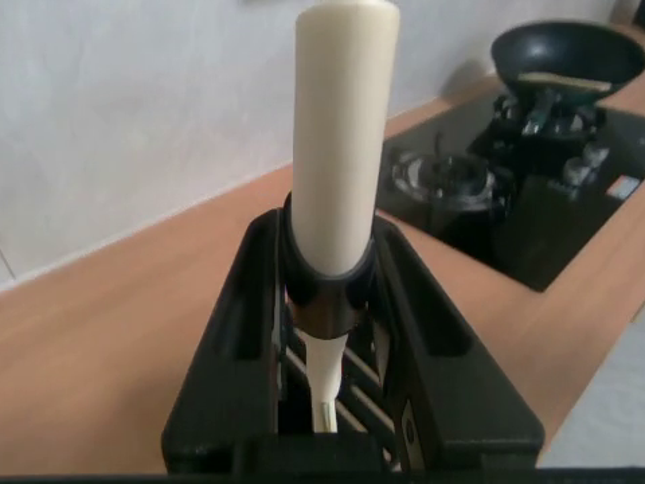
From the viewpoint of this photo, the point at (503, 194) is 79.3 centimetres away.
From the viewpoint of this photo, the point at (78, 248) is 62.7 centimetres away.
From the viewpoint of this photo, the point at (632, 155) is 92.0 centimetres away.
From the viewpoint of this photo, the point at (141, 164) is 64.5 centimetres away.
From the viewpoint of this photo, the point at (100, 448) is 39.4 centimetres away.
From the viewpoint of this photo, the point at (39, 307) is 53.1 centimetres away.
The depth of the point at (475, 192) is 79.1 centimetres.
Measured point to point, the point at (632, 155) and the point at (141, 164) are 93.9 centimetres apart.
